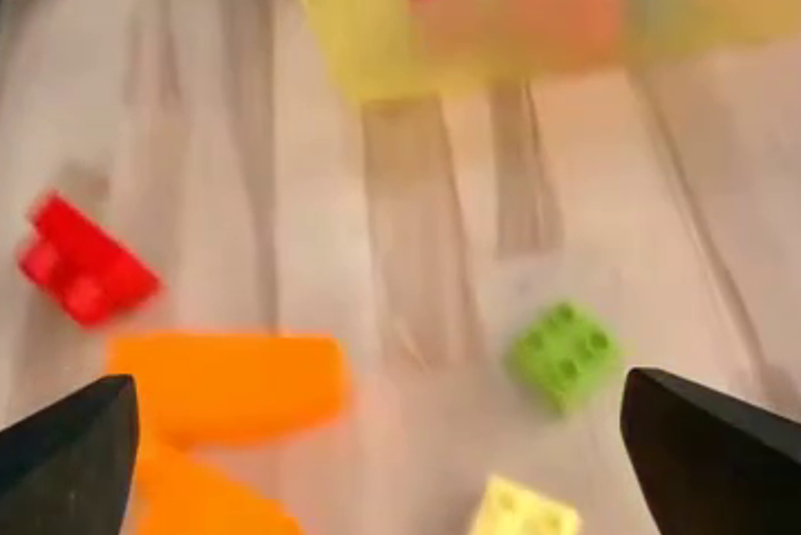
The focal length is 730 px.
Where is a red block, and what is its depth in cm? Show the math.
Position in the image: (83, 258)
Edges: (31, 221), (131, 311)
Apparent size = √((131 − 31)² + (311 − 221)²) = 135 px
Real size ≈ 6.3 cm
Distance from the camera = focal length × real size ÷ apparent size = 730 × 6.3 ÷ 135 = 34.1 cm
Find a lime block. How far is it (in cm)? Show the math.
Position in the image: (562, 357)
Edges: (533, 386), (597, 323)
Apparent size = √((597 − 533)² + (386 − 323)²) = 90 px
Real size ≈ 3.4 cm
Distance from the camera = focal length × real size ÷ apparent size = 730 × 3.4 ÷ 90 = 27.6 cm
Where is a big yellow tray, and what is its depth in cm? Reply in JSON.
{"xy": [580, 3], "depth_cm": 32.5}
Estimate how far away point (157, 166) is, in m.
0.383
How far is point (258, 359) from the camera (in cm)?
28.0
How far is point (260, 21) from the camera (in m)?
0.427
